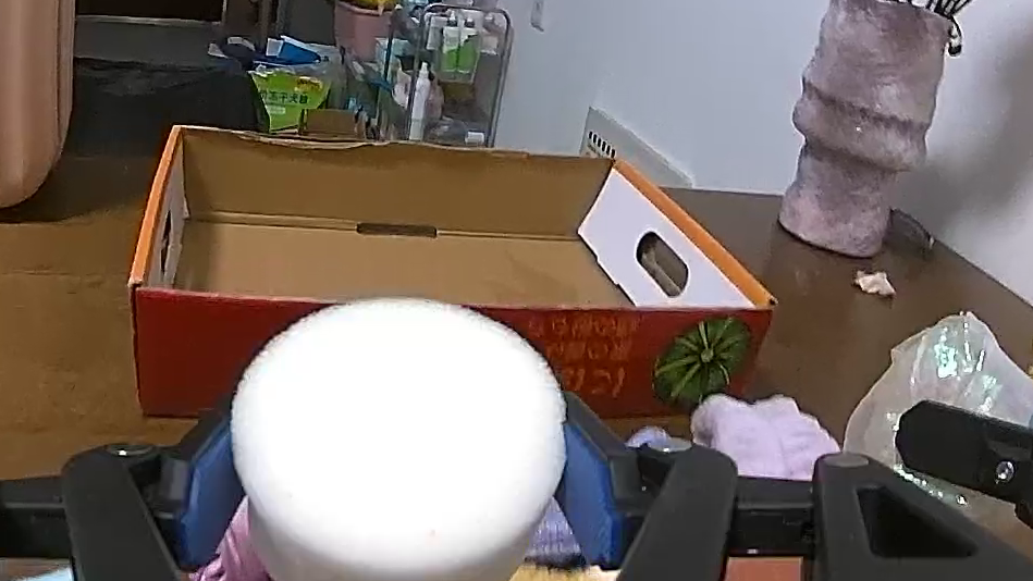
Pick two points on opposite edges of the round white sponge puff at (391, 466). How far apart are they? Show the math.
True size ≈ 5.0 cm
Opposite edges: (235, 466), (564, 466)
Size in the image = 564 − 235 = 329 px
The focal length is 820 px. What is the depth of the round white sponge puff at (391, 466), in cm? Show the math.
Depth = focal length × true size / size in the image = 820 × 5.0 / 329 = 12.5 cm
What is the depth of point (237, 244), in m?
0.545
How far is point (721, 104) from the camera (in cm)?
126.3
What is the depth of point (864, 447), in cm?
19.9
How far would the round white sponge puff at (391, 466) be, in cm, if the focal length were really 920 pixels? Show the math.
Depth = focal length × true size / size in the image = 920 × 5.0 / 329 = 14.0 cm
